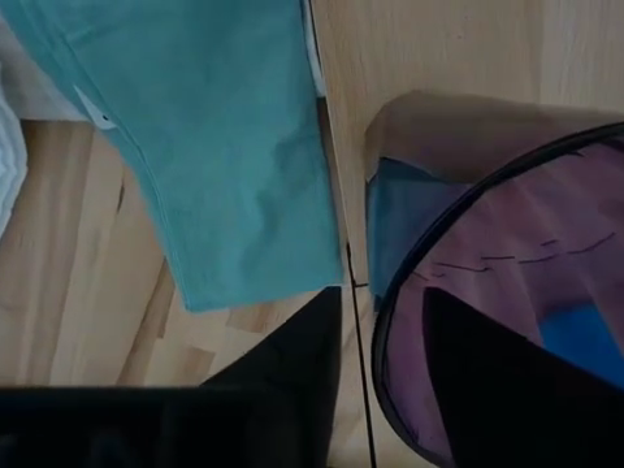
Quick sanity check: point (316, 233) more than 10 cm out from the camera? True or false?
True

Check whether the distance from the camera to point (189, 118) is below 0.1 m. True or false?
False

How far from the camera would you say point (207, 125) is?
25 cm

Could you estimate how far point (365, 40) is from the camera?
20 cm

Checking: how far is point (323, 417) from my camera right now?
8 cm

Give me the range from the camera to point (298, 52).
21 cm

